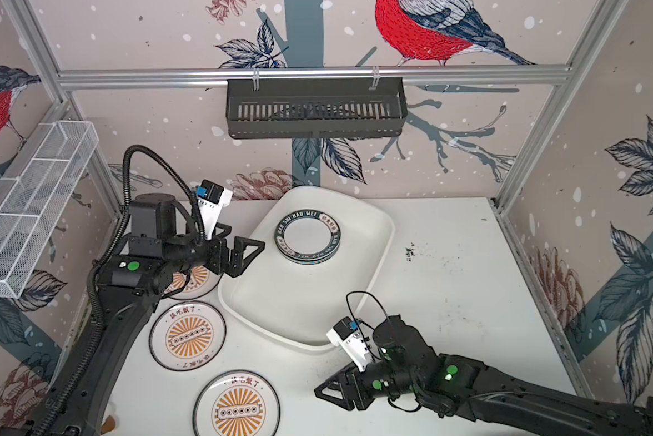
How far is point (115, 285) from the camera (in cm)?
52.3
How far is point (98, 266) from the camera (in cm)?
56.2
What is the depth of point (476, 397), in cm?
54.7
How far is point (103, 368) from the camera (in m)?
0.45
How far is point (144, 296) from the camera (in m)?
0.52
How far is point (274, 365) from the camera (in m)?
0.91
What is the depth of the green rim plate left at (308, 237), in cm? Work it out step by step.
Edges: (274, 237), (342, 237)
True span ~ 18.6 cm
Apparent span = 342 - 274 = 68 px
Focal length ~ 400 px
Distance from the camera = focal length * true span / apparent span = 400 * 18.6 / 68 = 109.4 cm
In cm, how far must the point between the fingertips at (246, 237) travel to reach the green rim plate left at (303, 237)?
38.5
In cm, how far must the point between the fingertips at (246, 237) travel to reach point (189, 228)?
10.9
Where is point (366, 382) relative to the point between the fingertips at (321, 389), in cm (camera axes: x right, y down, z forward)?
7.0, -3.9, -7.5
